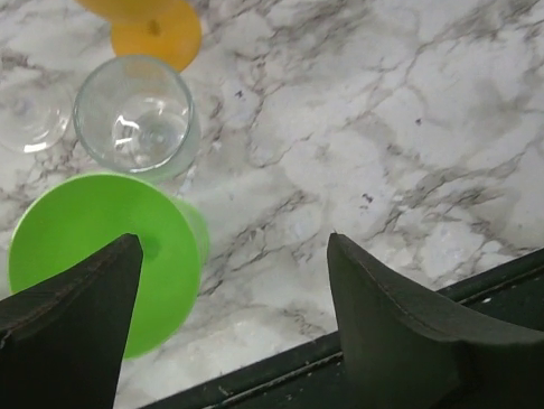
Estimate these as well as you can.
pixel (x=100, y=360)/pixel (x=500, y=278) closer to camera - pixel (x=100, y=360)
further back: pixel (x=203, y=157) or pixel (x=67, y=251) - pixel (x=203, y=157)
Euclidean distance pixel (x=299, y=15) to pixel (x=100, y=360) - 334 millimeters
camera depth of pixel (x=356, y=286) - 109 millimeters
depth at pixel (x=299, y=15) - 368 millimeters
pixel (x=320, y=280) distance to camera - 365 millimeters
